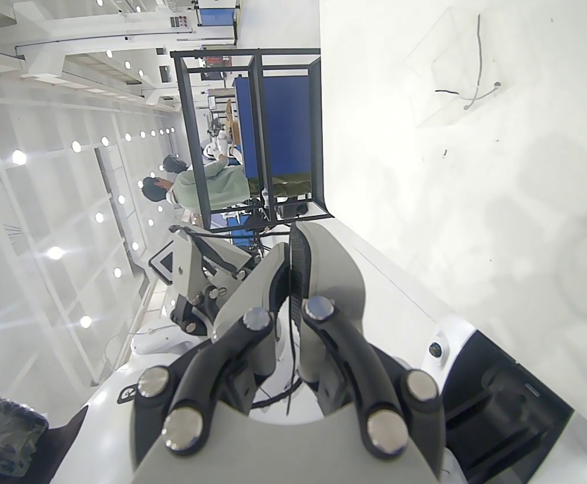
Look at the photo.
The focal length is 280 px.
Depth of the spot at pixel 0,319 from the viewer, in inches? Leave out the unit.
118.7
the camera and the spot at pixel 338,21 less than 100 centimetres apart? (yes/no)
Yes
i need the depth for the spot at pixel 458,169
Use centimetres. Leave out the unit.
35.3
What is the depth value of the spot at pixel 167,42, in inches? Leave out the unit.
169.4
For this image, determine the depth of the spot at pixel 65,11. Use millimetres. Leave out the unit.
3836
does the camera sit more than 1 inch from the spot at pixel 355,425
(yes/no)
Yes
